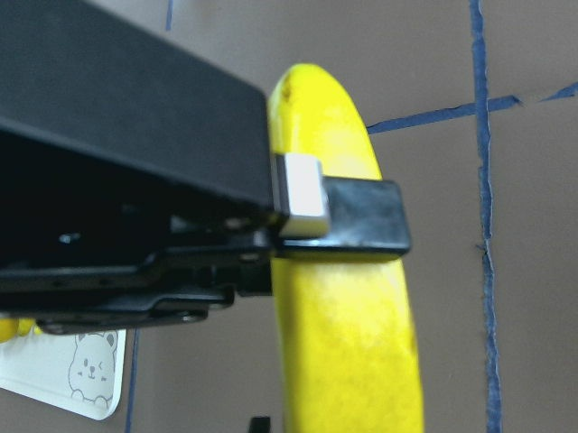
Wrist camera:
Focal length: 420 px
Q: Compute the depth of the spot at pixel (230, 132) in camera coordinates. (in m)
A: 0.081 m
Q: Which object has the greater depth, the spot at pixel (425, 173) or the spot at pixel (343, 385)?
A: the spot at pixel (425, 173)
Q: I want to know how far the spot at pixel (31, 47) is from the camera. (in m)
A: 0.062 m
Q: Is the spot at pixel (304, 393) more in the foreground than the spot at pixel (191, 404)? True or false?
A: true
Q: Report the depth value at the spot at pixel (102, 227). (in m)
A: 0.090 m
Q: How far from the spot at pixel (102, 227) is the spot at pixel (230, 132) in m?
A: 0.036 m
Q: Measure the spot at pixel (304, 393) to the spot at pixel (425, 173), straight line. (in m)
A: 0.282 m
